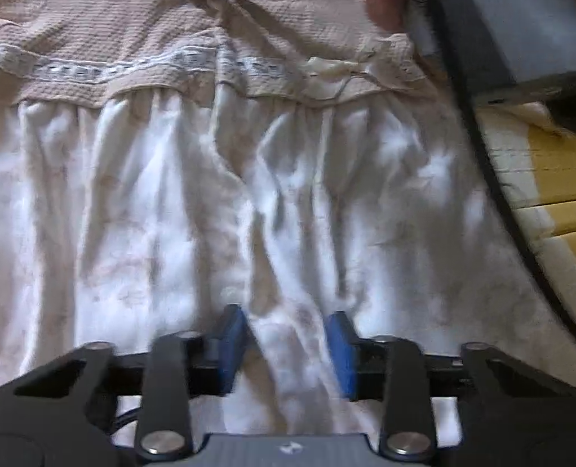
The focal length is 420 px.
**depth from camera for the beige-and-white dress located at 186,135
Use cm. No need to be exact. Just the number.**
18

**Estimate how far from the lens pixel 575,261 is. Use cm. No need to be exact. Just the number.**
25

**closest to cam between pixel 76,291 and pixel 251,119?**
pixel 76,291

**Estimate the distance from the camera to pixel 315,195. Use cm. No need to be exact. Just the number.**
19

